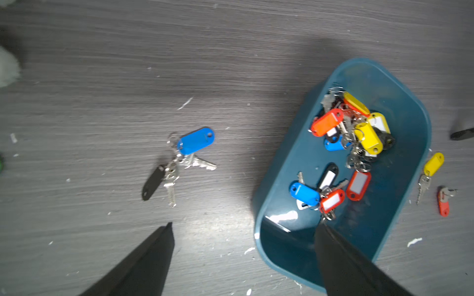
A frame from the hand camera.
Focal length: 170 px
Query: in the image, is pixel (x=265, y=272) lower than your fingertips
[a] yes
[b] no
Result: a
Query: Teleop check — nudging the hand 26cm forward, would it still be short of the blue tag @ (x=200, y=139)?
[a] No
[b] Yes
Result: a
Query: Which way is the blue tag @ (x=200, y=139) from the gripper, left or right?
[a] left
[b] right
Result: a
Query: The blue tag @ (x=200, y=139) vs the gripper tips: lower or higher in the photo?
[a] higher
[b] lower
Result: a
